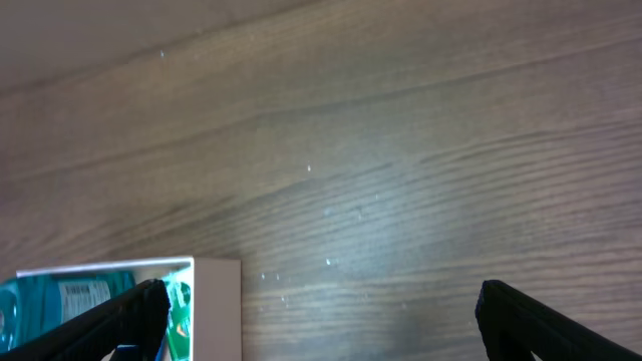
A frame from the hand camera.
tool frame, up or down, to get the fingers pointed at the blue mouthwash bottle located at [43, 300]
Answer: Move the gripper down.
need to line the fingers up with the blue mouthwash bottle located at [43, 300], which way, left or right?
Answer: Left for the blue mouthwash bottle located at [43, 300].
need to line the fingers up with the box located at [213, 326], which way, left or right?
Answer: Left for the box located at [213, 326].
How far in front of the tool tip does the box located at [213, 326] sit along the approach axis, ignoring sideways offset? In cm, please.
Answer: Estimated 14.2 cm.
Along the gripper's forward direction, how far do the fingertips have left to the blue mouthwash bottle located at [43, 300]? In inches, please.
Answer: It's 5.4 in.
